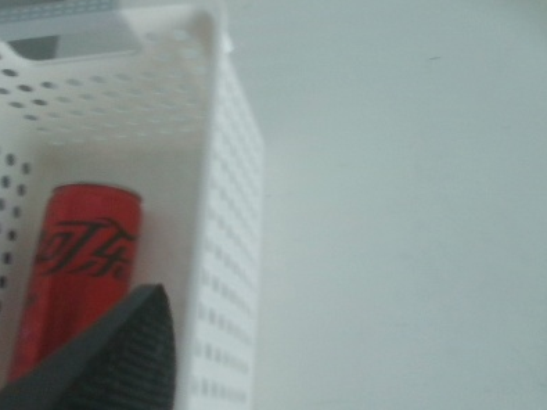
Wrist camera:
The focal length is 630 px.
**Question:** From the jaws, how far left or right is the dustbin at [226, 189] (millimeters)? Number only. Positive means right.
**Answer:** -67

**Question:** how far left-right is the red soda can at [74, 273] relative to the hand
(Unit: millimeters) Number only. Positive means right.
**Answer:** -158

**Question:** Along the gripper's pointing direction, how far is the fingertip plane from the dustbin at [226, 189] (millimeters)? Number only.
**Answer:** 186

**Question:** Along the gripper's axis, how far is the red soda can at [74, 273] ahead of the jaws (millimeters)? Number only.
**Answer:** 204

